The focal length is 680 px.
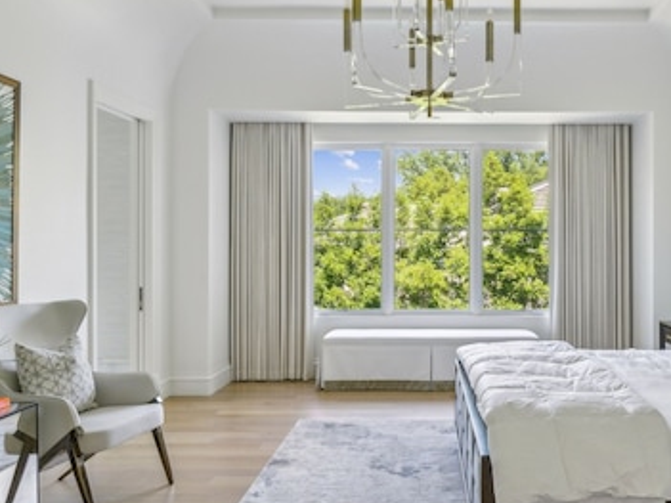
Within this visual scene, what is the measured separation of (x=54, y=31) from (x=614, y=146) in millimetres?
4317

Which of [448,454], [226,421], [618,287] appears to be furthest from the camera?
[618,287]

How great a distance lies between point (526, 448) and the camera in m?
2.26

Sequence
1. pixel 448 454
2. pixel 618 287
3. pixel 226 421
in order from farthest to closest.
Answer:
1. pixel 618 287
2. pixel 226 421
3. pixel 448 454

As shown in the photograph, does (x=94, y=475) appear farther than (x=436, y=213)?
No

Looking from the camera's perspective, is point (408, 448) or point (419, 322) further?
point (419, 322)

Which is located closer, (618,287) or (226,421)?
(226,421)

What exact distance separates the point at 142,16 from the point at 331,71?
1441mm

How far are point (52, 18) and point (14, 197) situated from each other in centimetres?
109

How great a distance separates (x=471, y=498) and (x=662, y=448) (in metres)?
0.84

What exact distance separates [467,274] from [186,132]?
106 inches

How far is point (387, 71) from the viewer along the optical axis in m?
5.38

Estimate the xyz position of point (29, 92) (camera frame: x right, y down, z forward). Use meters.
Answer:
(-1.60, -0.84, 3.88)

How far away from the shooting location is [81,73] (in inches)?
172

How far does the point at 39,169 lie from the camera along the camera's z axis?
3.97 meters

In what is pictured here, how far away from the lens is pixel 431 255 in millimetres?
6231

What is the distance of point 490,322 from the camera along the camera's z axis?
610cm

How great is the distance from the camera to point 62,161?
165 inches

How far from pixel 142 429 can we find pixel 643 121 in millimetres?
4434

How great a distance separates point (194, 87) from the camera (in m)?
5.65

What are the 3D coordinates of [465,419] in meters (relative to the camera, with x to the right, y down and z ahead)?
(0.63, 0.81, 3.25)

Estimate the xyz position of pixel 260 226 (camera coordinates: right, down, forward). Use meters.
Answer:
(-0.63, -0.22, 6.13)

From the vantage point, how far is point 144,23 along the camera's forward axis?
4901 mm
